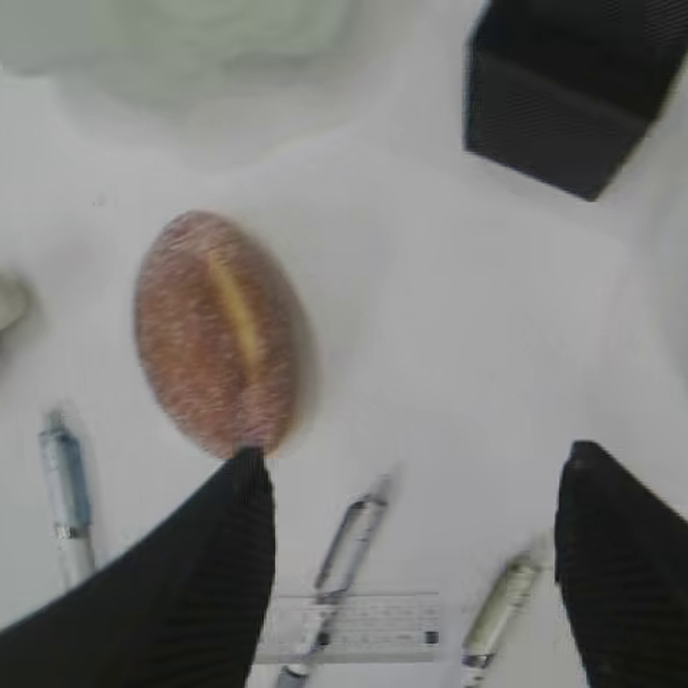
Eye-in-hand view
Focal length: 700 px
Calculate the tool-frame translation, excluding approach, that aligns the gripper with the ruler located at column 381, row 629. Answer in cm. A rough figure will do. left by 1 centimetre and down by 20 centimetres
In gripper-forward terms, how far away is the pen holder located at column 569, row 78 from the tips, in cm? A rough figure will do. about 15 centimetres
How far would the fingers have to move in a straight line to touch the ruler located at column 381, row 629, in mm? about 242 millimetres
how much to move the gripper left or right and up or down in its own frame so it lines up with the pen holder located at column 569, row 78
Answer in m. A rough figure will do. right by 0.06 metres and up by 0.05 metres
